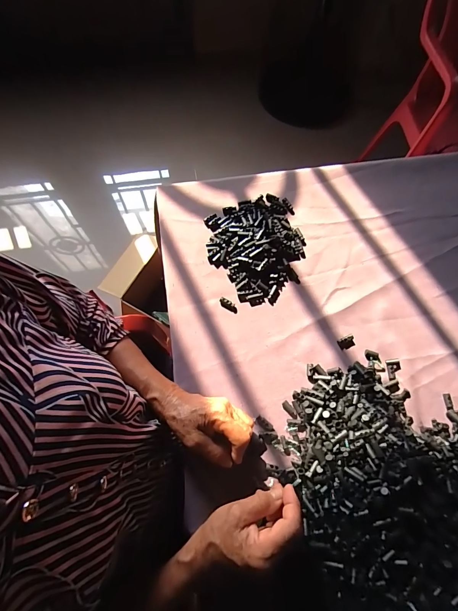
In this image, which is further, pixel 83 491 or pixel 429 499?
pixel 429 499

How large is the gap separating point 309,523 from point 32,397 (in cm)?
34.3

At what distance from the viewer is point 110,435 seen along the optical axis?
0.897ft

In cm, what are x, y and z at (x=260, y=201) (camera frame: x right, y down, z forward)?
(5.5, -18.5, 54.2)

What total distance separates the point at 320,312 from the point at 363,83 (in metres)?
1.306

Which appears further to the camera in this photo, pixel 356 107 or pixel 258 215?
pixel 356 107

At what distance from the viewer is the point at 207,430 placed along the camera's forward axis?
36.1cm

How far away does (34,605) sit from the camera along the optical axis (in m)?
0.196

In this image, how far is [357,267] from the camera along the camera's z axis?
50.9cm

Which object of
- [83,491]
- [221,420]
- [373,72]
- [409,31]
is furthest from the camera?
[373,72]

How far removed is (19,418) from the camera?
0.202 m

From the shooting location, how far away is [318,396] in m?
0.417

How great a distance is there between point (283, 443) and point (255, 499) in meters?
0.092

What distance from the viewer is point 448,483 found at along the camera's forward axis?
0.391m

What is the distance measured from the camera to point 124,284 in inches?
34.23

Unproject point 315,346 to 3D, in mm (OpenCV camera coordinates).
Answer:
(129, 61, 460)

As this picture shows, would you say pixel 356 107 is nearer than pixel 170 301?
No

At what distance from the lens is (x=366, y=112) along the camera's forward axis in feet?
4.368

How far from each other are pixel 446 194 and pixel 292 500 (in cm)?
56.1

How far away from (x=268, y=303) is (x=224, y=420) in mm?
198

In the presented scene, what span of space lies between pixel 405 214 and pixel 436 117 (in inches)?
16.40

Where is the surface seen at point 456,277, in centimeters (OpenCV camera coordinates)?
(37.3, -4.6, 50.2)

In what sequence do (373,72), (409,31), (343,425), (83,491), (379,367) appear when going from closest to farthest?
1. (83,491)
2. (343,425)
3. (379,367)
4. (409,31)
5. (373,72)
